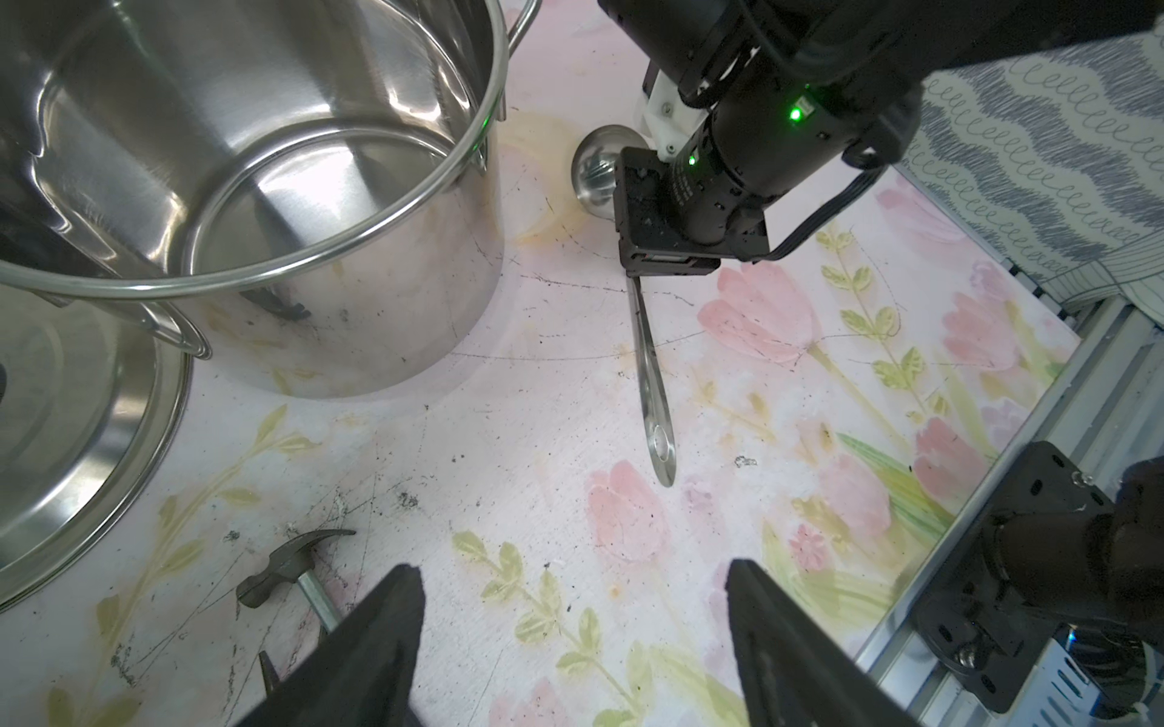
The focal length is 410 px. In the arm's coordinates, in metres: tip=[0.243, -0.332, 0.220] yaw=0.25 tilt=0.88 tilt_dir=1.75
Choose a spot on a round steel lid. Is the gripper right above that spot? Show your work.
Round steel lid: at (94, 385)
Going straight down, the gripper lands at: (549, 558)
Gap right in the image: about -0.311 m
Gap up in the image: about 0.101 m
Image right, in the arm's axes = (cos(yaw), sin(yaw)) = (cos(0.25), sin(0.25)) = (0.969, 0.247)
Image up, in the arm's axes = (-sin(yaw), cos(yaw)) = (-0.247, 0.969)
Move = gap right * image right + gap up * image up = -0.311 * (0.969, 0.247) + 0.101 * (-0.247, 0.969) = (-0.326, 0.021) m
New position = tip + move = (0.243, -0.332) + (-0.326, 0.021) = (-0.083, -0.311) m
Length of the move = sqrt((-0.326)^2 + 0.021^2) = 0.327 m
Lined up (within 0.02 m)? 0.327 >= 0.02, so no
